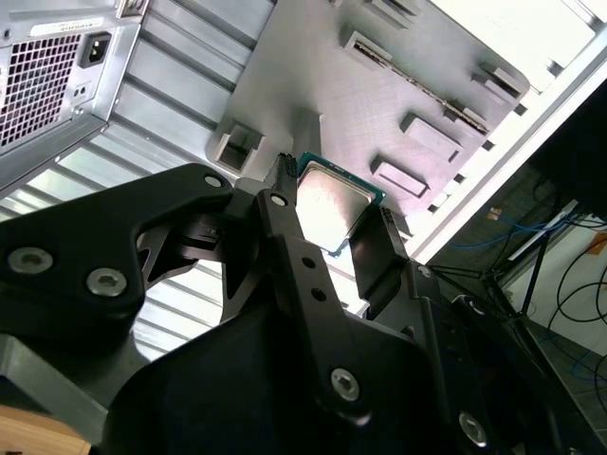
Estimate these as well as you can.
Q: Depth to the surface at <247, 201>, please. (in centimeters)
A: About 11.7 cm.
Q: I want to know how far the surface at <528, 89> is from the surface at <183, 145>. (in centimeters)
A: About 30.4 cm.
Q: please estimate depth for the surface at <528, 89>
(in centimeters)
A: About 30.1 cm.
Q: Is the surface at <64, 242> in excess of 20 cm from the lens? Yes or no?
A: No.
